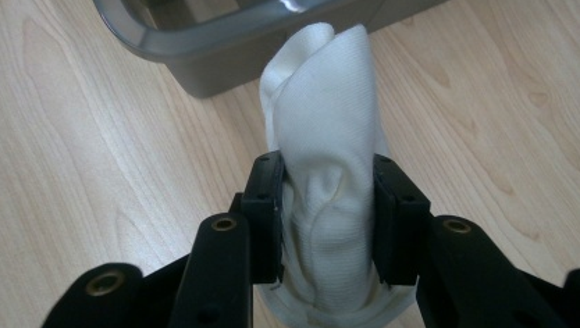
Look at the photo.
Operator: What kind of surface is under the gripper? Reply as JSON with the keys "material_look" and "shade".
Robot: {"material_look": "wood grain", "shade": "light"}
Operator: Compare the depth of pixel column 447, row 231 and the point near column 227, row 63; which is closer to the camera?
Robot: pixel column 447, row 231
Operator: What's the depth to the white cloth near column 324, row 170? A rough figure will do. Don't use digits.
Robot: four inches
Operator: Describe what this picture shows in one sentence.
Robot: A black two-jawed gripper is pinching a bunched white cloth above a light wood-grain surface, with part of a grey container at the top.
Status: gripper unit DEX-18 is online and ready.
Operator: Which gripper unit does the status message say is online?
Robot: The gripper unit that is online is DEX-18.
